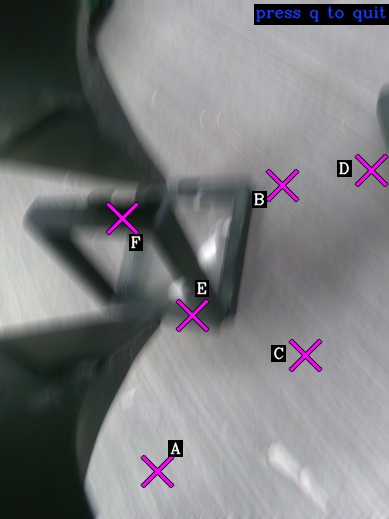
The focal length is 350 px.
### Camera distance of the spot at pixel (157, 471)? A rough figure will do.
About 169mm.

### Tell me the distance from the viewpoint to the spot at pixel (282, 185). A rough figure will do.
About 173mm.

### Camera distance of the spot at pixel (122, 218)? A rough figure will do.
About 116mm.

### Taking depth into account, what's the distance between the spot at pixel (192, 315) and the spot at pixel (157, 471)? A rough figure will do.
About 79mm.

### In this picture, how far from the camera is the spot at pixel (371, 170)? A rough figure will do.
About 155mm.

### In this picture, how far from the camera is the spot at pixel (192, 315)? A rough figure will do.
About 163mm.

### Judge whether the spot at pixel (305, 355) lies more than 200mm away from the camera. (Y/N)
N.

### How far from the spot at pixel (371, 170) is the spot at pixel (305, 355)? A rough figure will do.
About 86mm.

